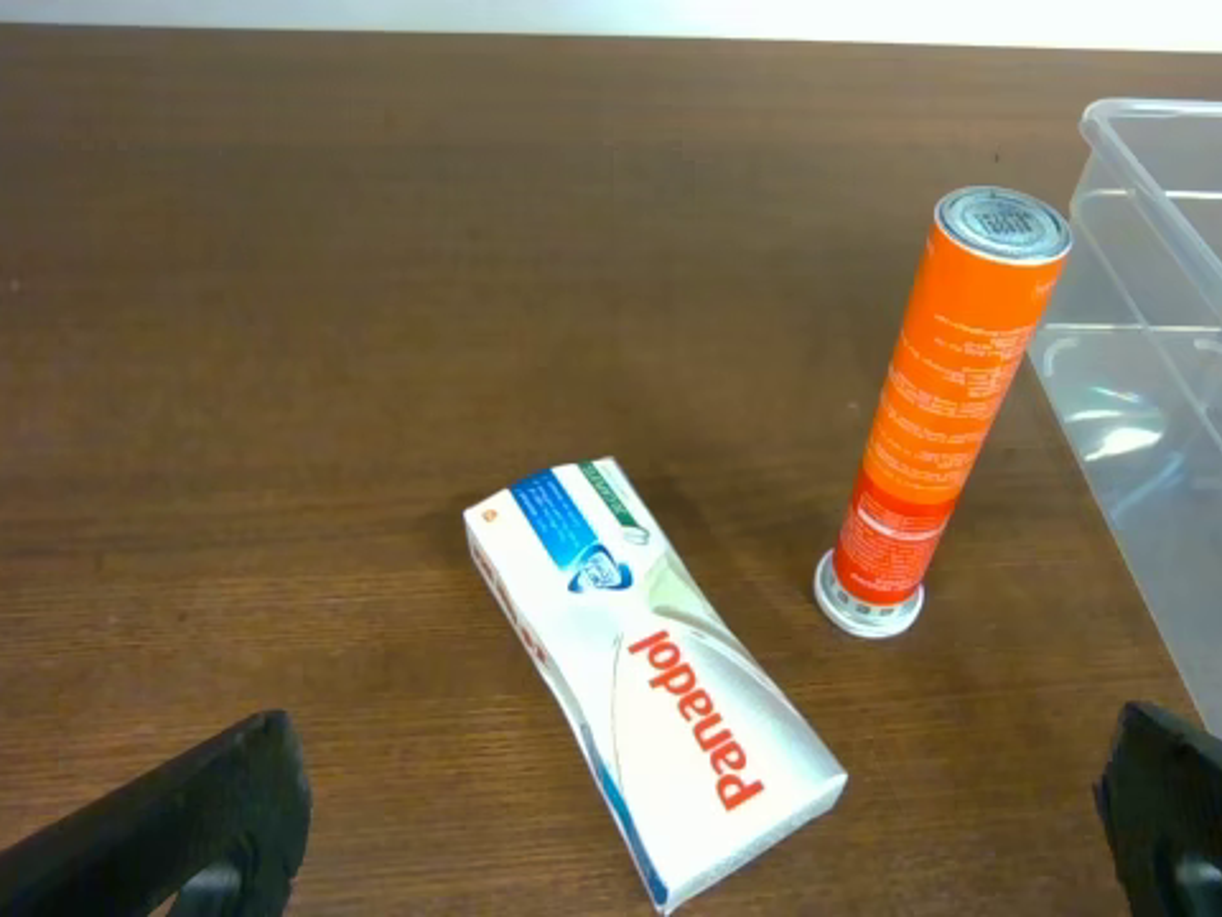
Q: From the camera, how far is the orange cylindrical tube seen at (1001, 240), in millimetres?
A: 160
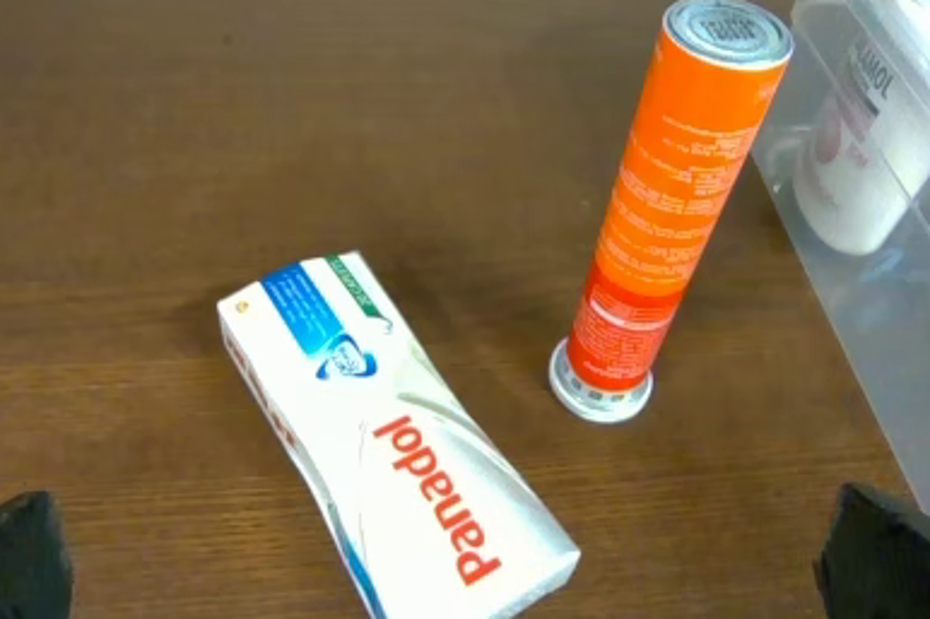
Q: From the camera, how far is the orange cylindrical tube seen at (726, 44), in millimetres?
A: 160
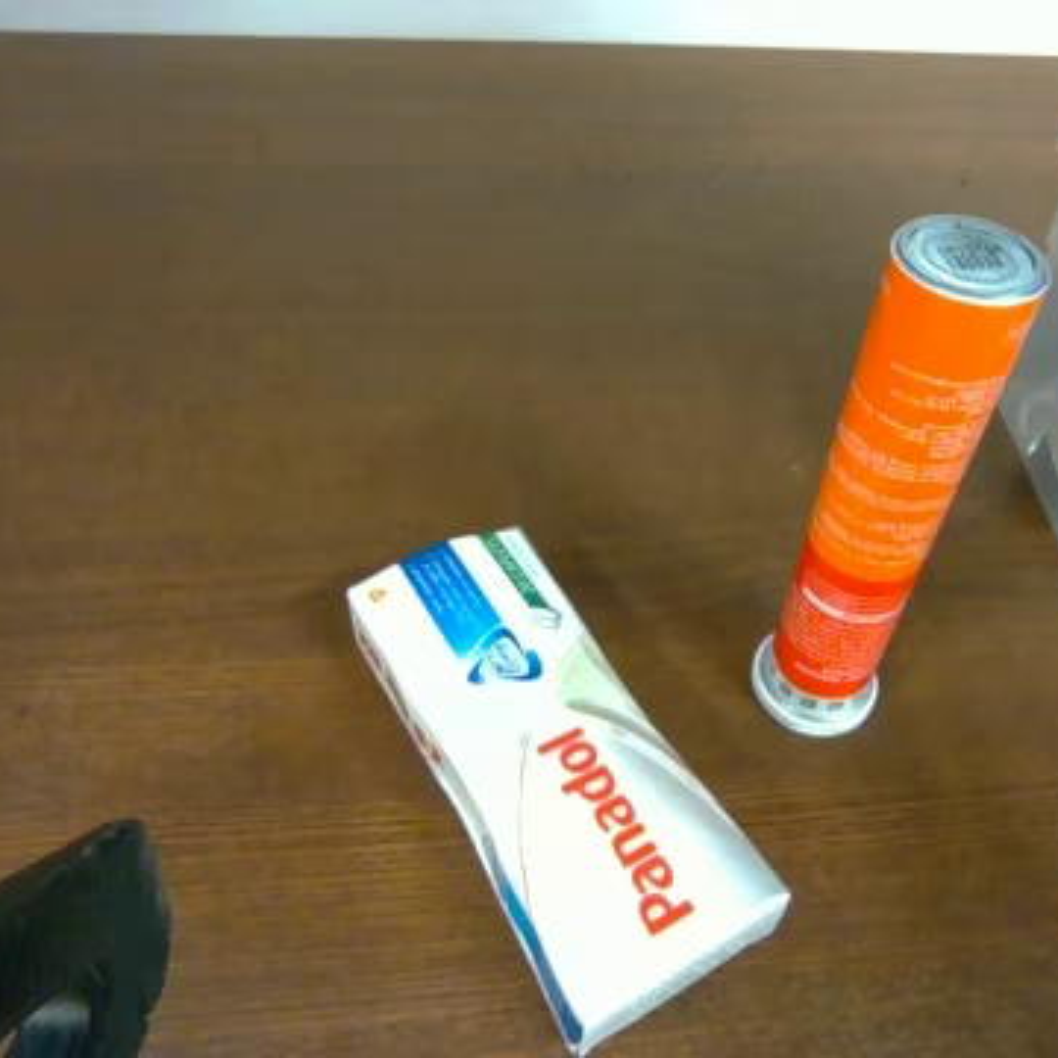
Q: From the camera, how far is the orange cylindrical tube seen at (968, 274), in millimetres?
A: 160
